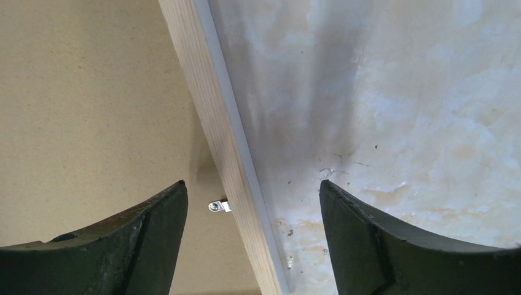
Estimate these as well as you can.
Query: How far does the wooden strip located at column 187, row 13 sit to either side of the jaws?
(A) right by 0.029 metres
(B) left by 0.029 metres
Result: B
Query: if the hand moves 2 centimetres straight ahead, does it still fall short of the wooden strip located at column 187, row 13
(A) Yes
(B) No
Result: A
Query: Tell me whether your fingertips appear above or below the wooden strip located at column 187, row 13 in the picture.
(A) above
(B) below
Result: B
